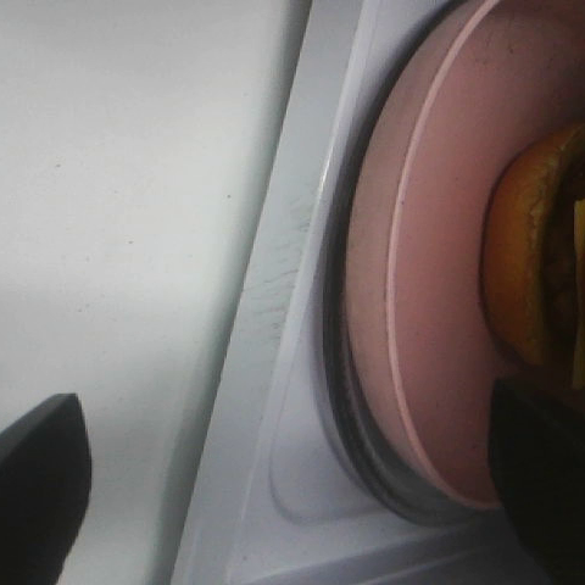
is the pink plate located at (508, 70) farther than 14 centimeters from the gripper fingertips, measured straight-line? (yes/no) yes
To bring the pink plate located at (508, 70) over to the burger located at (577, 256), does the robot need to move it down or up in the image? down
Is the burger located at (577, 256) located right of the jaws in this frame? (yes/no) yes
